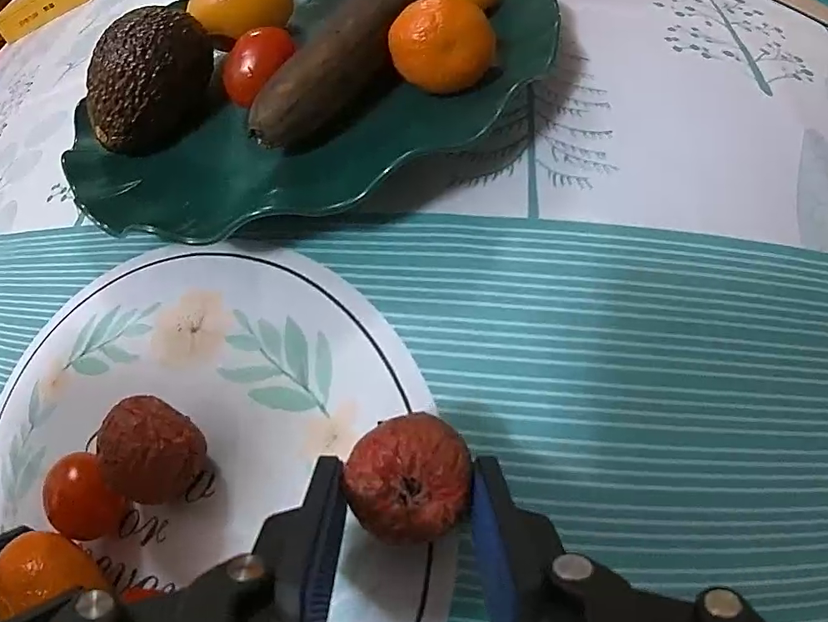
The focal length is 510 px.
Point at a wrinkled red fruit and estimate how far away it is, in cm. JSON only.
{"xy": [406, 473], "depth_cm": 10.7}
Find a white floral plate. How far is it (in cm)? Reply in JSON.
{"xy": [262, 345], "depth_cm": 15.9}
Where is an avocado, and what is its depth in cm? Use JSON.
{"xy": [152, 62], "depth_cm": 17.4}
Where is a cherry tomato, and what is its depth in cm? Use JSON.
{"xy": [258, 55], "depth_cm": 17.8}
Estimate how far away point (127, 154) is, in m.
0.201
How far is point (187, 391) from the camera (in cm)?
15.7
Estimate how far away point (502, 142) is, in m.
0.177
